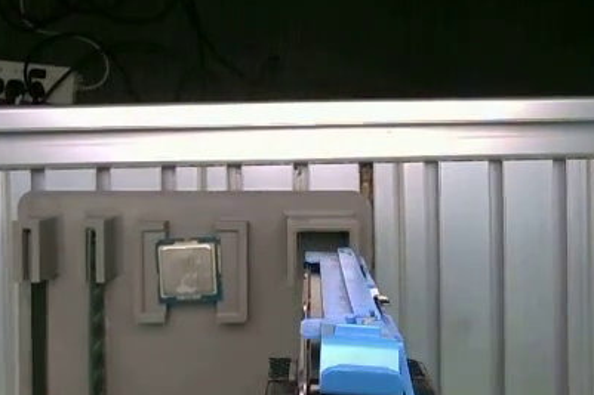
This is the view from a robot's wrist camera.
**Question:** Quick one: the processor chip wider than 1 centimetre?
(A) No (B) Yes
**Answer:** (B) Yes

**Question:** Does the grey holder tray at (122,224) have to move left or right to be centred horizontally in the picture?
(A) right (B) left
**Answer:** (A) right

**Question:** Which horizontal direction must the processor chip itself travel to be centred in the picture?
(A) right (B) left
**Answer:** (A) right

